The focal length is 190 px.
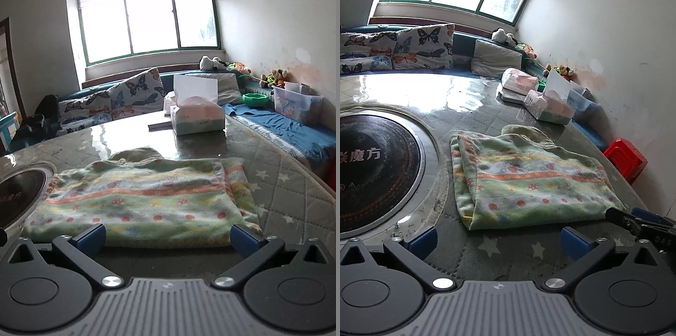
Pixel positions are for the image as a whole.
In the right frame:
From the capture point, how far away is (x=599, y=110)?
1.694 metres

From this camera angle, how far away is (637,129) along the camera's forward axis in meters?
1.403

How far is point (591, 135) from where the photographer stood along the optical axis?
1.581 m

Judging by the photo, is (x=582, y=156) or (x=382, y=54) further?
(x=382, y=54)

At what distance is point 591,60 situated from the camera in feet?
5.430

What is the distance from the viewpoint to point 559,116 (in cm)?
50.8

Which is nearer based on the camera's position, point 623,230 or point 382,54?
point 623,230

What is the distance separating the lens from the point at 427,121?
0.999ft

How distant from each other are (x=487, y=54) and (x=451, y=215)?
2011 millimetres

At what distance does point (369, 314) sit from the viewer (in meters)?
0.032

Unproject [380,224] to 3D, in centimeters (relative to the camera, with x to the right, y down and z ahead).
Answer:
(-12.6, 5.4, 15.4)

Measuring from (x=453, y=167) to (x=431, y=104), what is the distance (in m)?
0.188

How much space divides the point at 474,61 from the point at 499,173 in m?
1.910

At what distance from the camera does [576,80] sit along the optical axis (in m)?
1.840

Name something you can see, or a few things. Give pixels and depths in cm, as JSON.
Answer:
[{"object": "quilted table cover", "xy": [503, 253], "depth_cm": 18.7}, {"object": "round black induction hob", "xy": [351, 168], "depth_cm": 18.0}]

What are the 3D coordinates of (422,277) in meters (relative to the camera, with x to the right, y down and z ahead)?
(-0.032, 0.040, 0.058)

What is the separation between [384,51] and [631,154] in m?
2.151

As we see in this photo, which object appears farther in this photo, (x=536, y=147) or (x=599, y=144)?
(x=599, y=144)
